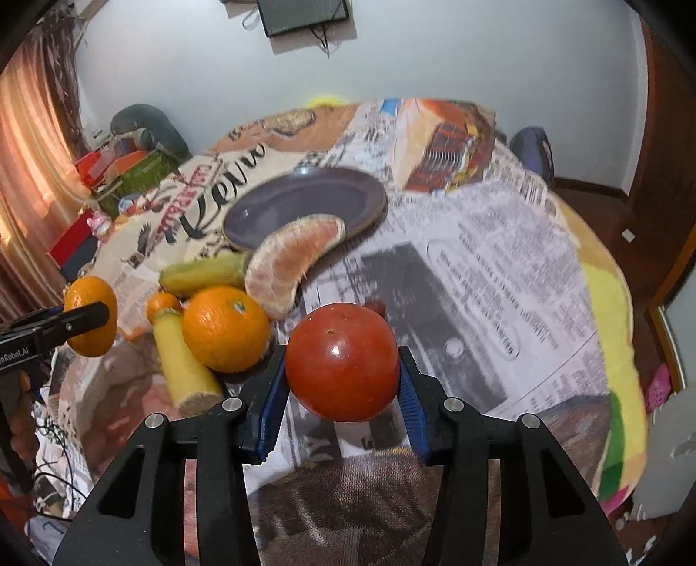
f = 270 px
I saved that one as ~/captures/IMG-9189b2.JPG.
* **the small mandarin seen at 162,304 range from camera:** 211 millimetres
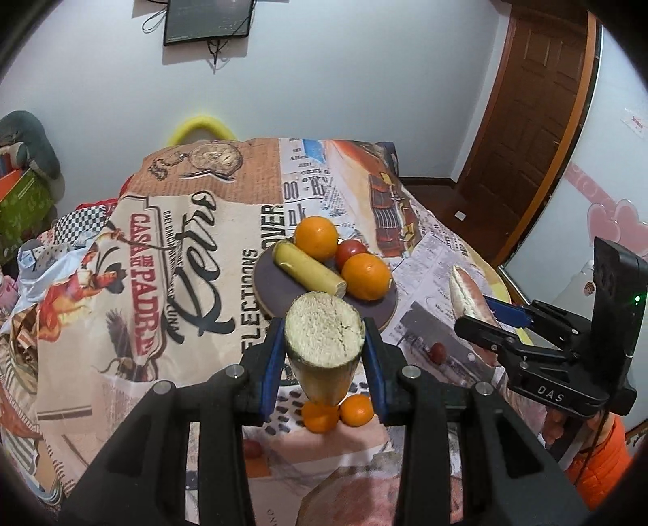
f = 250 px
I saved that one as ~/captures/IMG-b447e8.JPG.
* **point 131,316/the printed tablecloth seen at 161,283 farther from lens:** the printed tablecloth seen at 161,283
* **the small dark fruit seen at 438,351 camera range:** 279 millimetres
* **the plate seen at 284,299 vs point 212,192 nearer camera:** the plate seen at 284,299
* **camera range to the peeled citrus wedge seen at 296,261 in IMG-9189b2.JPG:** 215 millimetres
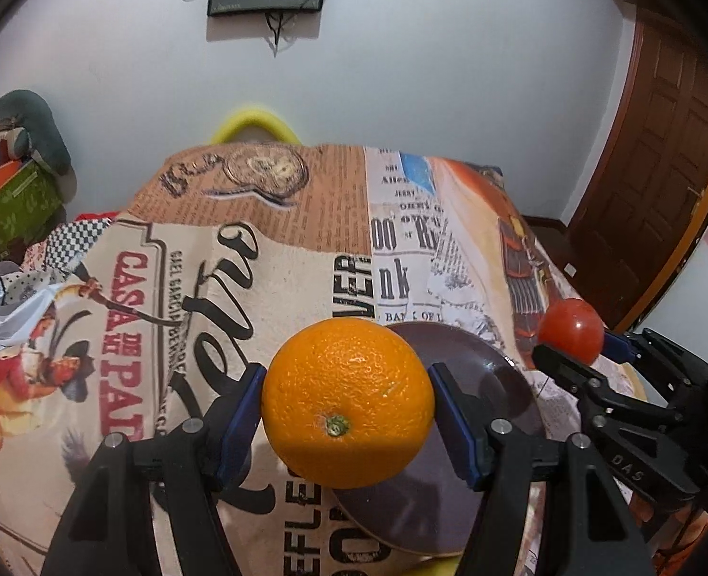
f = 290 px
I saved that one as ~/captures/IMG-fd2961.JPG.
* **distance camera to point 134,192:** 980 millimetres
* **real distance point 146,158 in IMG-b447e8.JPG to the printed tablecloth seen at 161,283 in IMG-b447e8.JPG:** 475 millimetres
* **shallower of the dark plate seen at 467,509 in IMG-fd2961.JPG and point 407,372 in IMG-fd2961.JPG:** point 407,372 in IMG-fd2961.JPG
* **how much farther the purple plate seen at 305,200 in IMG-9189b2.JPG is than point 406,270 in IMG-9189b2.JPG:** 104 millimetres
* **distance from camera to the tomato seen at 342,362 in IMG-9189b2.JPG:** 88 millimetres
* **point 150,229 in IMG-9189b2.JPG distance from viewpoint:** 359 millimetres
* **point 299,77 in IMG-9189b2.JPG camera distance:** 1020 millimetres
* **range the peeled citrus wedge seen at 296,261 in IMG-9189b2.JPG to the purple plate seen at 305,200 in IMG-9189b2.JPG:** 148 millimetres
